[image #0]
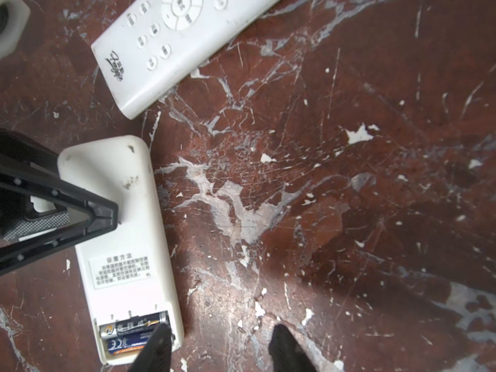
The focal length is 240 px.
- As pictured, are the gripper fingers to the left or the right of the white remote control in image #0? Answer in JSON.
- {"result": "right"}
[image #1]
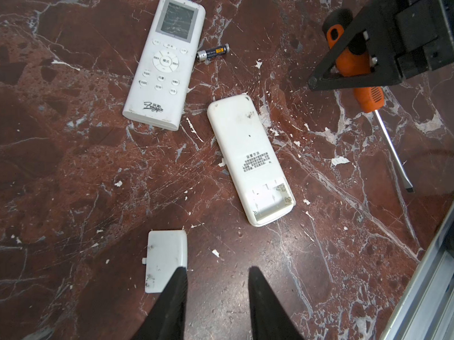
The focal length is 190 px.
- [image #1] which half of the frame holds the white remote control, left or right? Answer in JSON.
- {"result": "left"}
